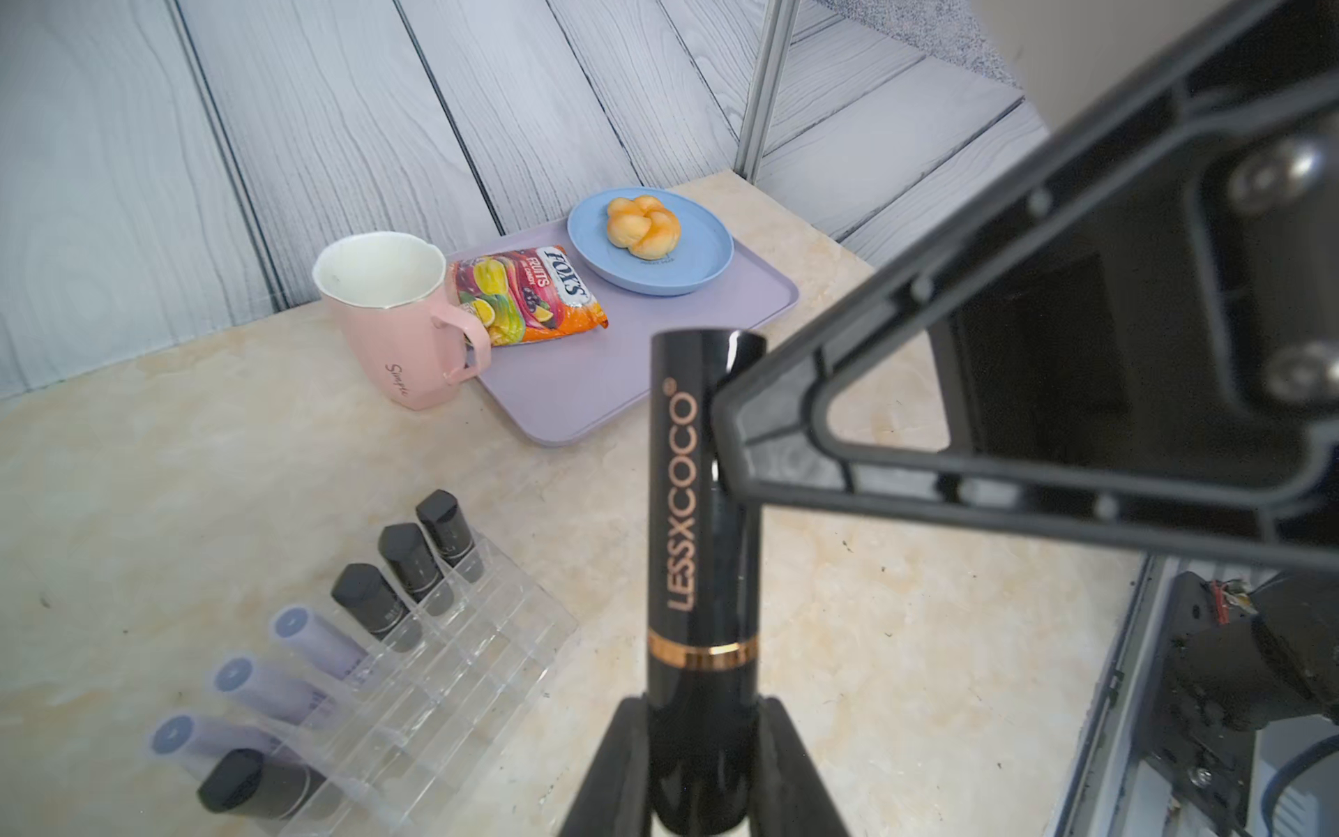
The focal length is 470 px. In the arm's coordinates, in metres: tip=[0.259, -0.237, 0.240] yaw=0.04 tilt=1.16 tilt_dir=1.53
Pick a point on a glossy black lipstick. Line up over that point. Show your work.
Glossy black lipstick: pixel (700, 543)
Where the gripper would land: (686, 709)
Gap right in the picture ≈ -0.004 m
Gap up in the picture ≈ 0.015 m
Picture right, in the arm's axes = (cos(yaw), sin(yaw)) = (cos(0.04), sin(0.04)) = (0.999, 0.040)
Picture up, in the arm's axes = (-sin(yaw), cos(yaw)) = (-0.040, 0.999)
Move = gap right × picture right + gap up × picture up = -0.004 × (0.999, 0.040) + 0.015 × (-0.040, 0.999) = (-0.005, 0.015) m
Target = tip + move = (0.259, -0.237) + (-0.005, 0.015) = (0.254, -0.222) m
Length of the move = √((-0.005)² + 0.015²) = 0.016 m
Lined up before moving (within 0.02 m)? 0.016 < 0.02, so yes
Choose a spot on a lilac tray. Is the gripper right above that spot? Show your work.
Lilac tray: pixel (615, 363)
Where the gripper would land: (686, 709)
Gap right in the picture ≈ -0.030 m
Gap up in the picture ≈ 0.321 m
Picture right, in the arm's axes = (cos(yaw), sin(yaw)) = (cos(0.04), sin(0.04)) = (0.999, 0.040)
Picture up, in the arm's axes = (-sin(yaw), cos(yaw)) = (-0.040, 0.999)
Move = gap right × picture right + gap up × picture up = -0.030 × (0.999, 0.040) + 0.321 × (-0.040, 0.999) = (-0.043, 0.319) m
Target = tip + move = (0.259, -0.237) + (-0.043, 0.319) = (0.216, 0.082) m
Length of the move = √((-0.043)² + 0.319²) = 0.322 m
Lined up (within 0.02 m)? 0.322 ≥ 0.02, so no
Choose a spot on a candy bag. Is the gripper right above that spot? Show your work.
Candy bag: pixel (528, 293)
Where the gripper would land: (686, 709)
Gap right in the picture ≈ -0.117 m
Gap up in the picture ≈ 0.359 m
Picture right, in the arm's axes = (cos(yaw), sin(yaw)) = (cos(0.04), sin(0.04)) = (0.999, 0.040)
Picture up, in the arm's axes = (-sin(yaw), cos(yaw)) = (-0.040, 0.999)
Move = gap right × picture right + gap up × picture up = -0.117 × (0.999, 0.040) + 0.359 × (-0.040, 0.999) = (-0.131, 0.354) m
Target = tip + move = (0.259, -0.237) + (-0.131, 0.354) = (0.128, 0.117) m
Length of the move = √((-0.131)² + 0.354²) = 0.377 m
Lined up (within 0.02 m)? 0.377 ≥ 0.02, so no
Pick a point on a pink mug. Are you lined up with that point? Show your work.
Pink mug: pixel (390, 327)
Where the gripper would land: (686, 709)
Gap right in the picture ≈ -0.181 m
Gap up in the picture ≈ 0.239 m
Picture right, in the arm's axes = (cos(yaw), sin(yaw)) = (cos(0.04), sin(0.04)) = (0.999, 0.040)
Picture up, in the arm's axes = (-sin(yaw), cos(yaw)) = (-0.040, 0.999)
Move = gap right × picture right + gap up × picture up = -0.181 × (0.999, 0.040) + 0.239 × (-0.040, 0.999) = (-0.190, 0.232) m
Target = tip + move = (0.259, -0.237) + (-0.190, 0.232) = (0.069, -0.005) m
Length of the move = √((-0.190)² + 0.232²) = 0.300 m
Lined up (within 0.02 m)? 0.300 ≥ 0.02, so no
